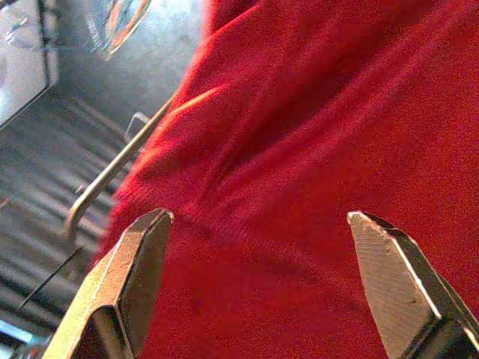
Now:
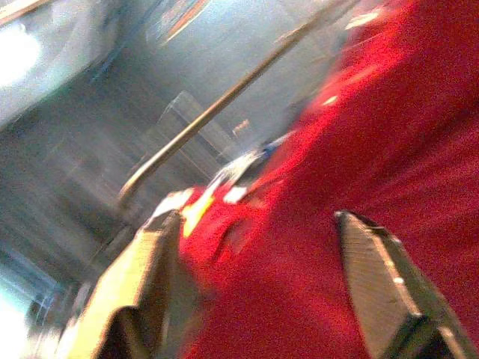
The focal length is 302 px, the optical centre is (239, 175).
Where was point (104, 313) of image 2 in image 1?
on the gripper
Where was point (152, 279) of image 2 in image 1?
on the gripper
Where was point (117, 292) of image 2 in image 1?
on the gripper
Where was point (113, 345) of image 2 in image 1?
on the gripper
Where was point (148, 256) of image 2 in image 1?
on the gripper
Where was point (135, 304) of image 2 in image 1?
on the gripper
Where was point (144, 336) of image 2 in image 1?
on the gripper
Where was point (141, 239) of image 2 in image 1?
on the gripper
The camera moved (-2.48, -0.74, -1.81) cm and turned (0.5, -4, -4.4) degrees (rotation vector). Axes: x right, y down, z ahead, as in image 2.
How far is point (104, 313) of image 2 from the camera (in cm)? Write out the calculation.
Same point in image 1: it moves with the camera, so can't triangulate
Depth by eye ≈ 6.4 cm
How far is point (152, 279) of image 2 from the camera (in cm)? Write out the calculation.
Same point in image 1: it moves with the camera, so can't triangulate
Depth by eye ≈ 7.2 cm
